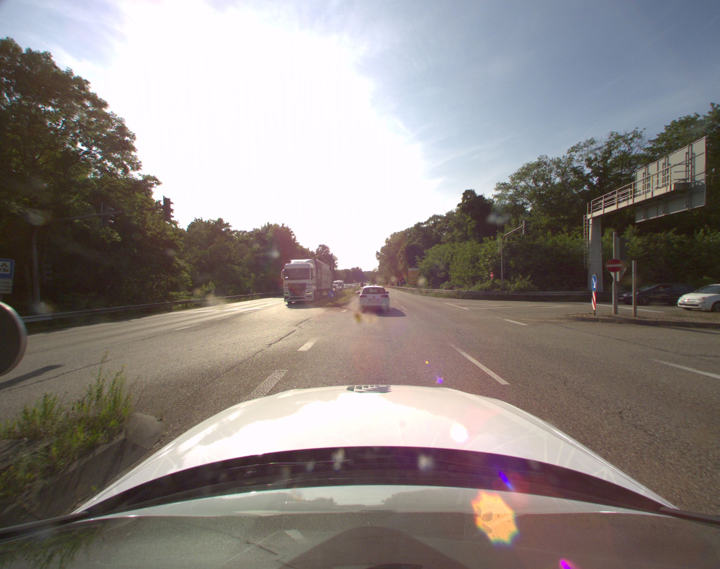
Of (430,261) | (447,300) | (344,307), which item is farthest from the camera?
(430,261)

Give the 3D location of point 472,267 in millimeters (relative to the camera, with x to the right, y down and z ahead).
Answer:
(13259, -1919, 33255)

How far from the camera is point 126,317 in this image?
670 inches

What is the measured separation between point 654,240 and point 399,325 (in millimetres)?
35848

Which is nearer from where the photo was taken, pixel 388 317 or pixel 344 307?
pixel 388 317

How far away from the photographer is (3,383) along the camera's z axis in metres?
4.69

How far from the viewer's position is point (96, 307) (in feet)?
63.1

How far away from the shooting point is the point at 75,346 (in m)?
8.02

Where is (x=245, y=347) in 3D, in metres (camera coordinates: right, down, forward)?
(-2.91, 1.57, 6.59)

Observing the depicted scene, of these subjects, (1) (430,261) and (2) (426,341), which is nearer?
(2) (426,341)

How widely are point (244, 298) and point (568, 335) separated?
35.1 m

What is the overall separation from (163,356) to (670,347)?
11.9m

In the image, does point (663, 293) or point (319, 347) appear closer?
point (319, 347)

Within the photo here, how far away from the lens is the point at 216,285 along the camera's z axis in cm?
3538

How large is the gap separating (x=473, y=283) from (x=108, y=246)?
34.4 m

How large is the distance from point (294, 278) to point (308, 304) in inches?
125

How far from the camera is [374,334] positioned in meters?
8.07

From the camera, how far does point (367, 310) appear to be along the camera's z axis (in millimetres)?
15431

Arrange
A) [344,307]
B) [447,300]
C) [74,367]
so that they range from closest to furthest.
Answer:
1. [74,367]
2. [344,307]
3. [447,300]

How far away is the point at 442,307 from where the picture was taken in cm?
1689

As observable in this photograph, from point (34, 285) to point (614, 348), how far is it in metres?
25.1

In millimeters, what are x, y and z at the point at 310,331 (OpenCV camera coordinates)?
(-1776, 1554, 8772)

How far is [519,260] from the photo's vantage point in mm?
25790
